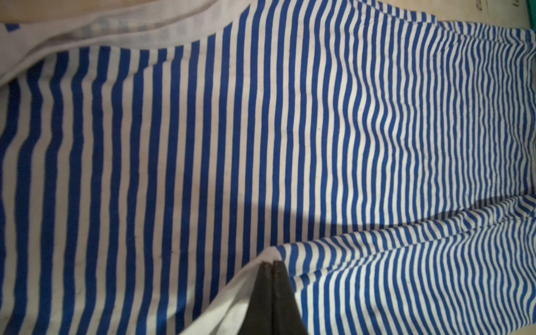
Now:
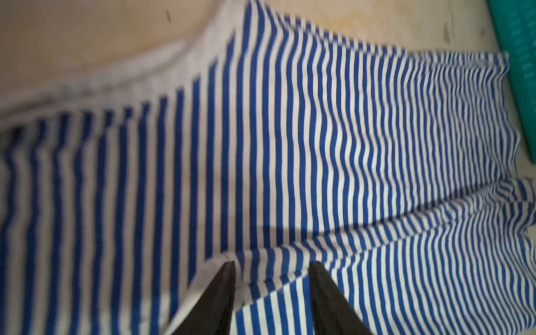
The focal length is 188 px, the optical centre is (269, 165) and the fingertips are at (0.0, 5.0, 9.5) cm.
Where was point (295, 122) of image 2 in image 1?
[320, 80]
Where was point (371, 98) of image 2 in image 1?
[396, 64]
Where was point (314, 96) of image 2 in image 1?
[341, 57]
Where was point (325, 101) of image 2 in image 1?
[351, 62]
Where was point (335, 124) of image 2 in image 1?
[359, 87]
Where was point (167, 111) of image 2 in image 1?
[199, 57]
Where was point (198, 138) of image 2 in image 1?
[228, 88]
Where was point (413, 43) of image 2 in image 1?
[444, 11]
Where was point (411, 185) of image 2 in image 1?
[429, 156]
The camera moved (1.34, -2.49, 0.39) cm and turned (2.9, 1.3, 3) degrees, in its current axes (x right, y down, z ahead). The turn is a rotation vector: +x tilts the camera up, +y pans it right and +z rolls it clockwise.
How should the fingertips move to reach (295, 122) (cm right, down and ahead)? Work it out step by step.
Match in image 1: (320, 80)
Lens distortion: small, but non-square pixels can throw off triangulation
Depth ≈ 14.7 cm
Right of the camera ≈ 2.0 cm
Down from the camera ≈ -3.2 cm
From the fingertips = (right, down, depth) - fingertips = (2.0, -3.2, 14.7) - (0.0, 5.0, 9.5) = (2.0, -8.2, 5.2) cm
Between the fingers? no
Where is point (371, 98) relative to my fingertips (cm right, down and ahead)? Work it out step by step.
Match in image 1: (396, 64)
Lens distortion: small, but non-square pixels can throw off triangulation
Depth ≈ 17.4 cm
Right of the camera ≈ 9.4 cm
Down from the camera ≈ -5.9 cm
From the fingertips = (right, down, depth) - fingertips = (9.4, -5.9, 17.4) - (0.0, 5.0, 9.5) = (9.4, -10.9, 7.9) cm
Between the fingers? no
